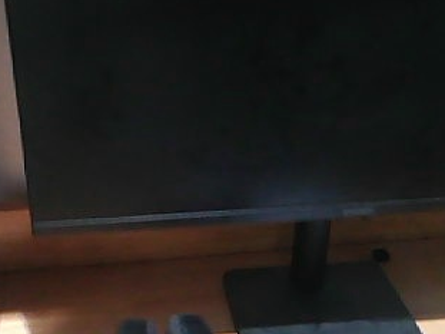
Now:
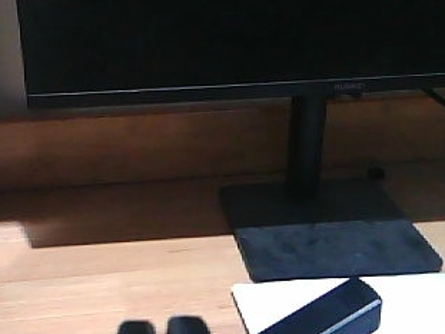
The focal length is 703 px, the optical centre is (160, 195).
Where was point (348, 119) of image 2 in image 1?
hidden
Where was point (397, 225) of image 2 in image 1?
[401, 327]
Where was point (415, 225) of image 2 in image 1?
[420, 326]
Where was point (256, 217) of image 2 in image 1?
[261, 314]
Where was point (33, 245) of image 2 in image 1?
out of view
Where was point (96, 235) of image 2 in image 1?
[100, 331]
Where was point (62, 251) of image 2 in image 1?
out of view
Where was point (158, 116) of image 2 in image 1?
hidden
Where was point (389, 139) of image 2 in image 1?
[394, 218]
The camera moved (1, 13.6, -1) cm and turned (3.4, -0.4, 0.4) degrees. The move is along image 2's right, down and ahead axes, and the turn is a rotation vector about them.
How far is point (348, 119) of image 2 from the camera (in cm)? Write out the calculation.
In image 1: hidden, so can't triangulate
Depth by eye ≈ 78.7 cm
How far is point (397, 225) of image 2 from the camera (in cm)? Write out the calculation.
In image 1: (401, 327)
Lens distortion: small
Without the rotation = (401, 327) rotated by (-3.4, 0.4, -0.4) degrees = (411, 369)
Parallax in y = 369 - 225 = 144 px
Pixels from centre = 369 - 195 = 174 px
Depth = (focal length × move down - pixels from centre × move ahead) / parallax = (703 × 13.6 - 174 × (-1)) / 144 = (9560.8 - (-174)) / 144 = 9734.8 / 144 = 67.6 cm
